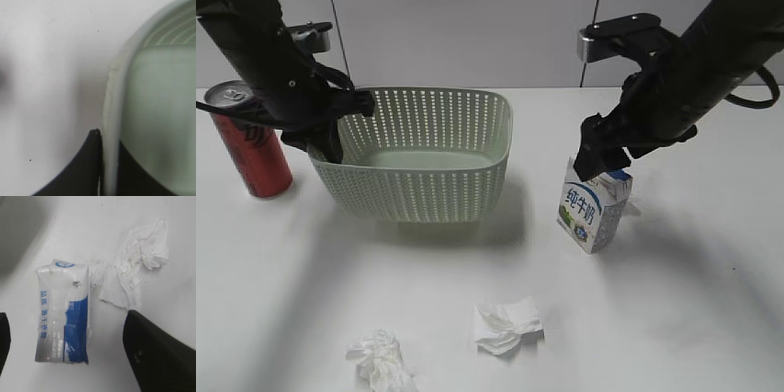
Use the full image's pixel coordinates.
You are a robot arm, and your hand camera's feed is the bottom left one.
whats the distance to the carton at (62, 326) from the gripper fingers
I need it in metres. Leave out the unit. 0.009
